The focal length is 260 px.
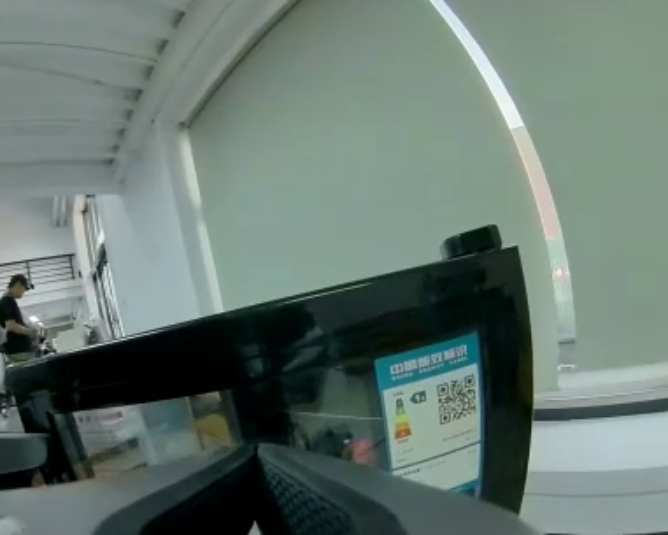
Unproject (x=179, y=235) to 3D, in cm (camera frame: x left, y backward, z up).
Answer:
(101.1, -159.1, 24.6)

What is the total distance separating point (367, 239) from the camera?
3.754 feet

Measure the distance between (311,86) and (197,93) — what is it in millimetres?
944

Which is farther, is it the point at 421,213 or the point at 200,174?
the point at 200,174

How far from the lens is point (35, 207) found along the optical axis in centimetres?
347.0

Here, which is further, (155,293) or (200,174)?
(155,293)

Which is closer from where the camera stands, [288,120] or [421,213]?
[421,213]

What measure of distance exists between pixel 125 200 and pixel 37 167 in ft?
3.037

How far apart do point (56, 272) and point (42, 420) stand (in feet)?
21.669

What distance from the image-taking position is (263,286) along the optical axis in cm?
147.8

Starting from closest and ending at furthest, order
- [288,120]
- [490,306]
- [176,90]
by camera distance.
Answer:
[490,306] < [288,120] < [176,90]

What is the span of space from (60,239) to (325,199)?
6321 mm

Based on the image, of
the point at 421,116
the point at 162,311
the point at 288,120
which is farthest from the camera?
the point at 162,311

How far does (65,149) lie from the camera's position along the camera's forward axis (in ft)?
5.061

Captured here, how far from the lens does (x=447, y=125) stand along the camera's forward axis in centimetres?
93.6

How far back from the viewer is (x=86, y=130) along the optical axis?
1538mm

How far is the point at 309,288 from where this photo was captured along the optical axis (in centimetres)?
131.3

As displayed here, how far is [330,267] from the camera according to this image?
1246mm

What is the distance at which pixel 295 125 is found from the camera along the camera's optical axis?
127.4 cm

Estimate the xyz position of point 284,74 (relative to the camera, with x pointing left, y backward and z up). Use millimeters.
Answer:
(198, -1269, 1016)

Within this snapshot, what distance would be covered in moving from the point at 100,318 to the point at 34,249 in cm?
217.7

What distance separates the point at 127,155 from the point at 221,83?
1197mm

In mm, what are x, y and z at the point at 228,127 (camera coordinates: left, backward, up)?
(607, -1528, 907)
